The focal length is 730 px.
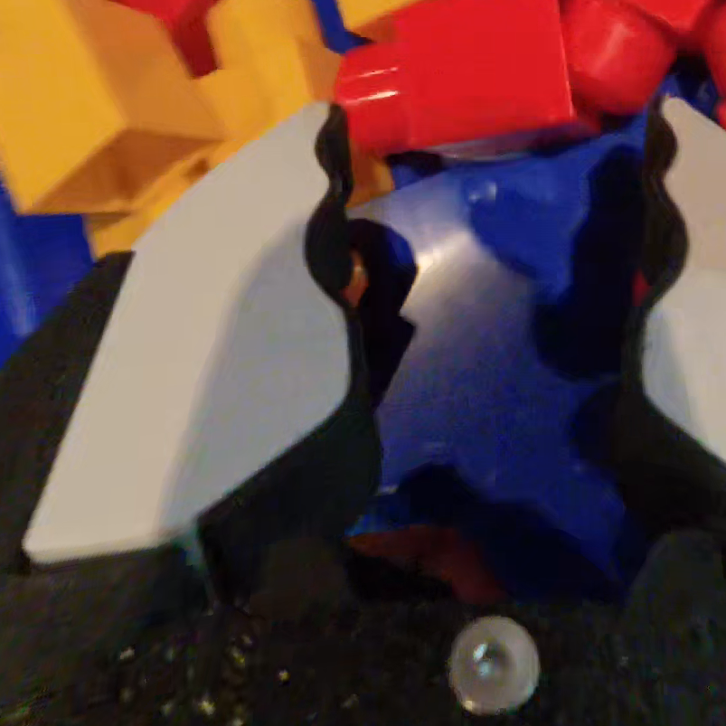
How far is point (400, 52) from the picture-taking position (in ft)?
0.492

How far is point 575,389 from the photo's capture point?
0.180m

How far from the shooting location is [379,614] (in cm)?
6.0

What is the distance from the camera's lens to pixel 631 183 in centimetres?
16.2

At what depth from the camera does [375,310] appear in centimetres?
20.2
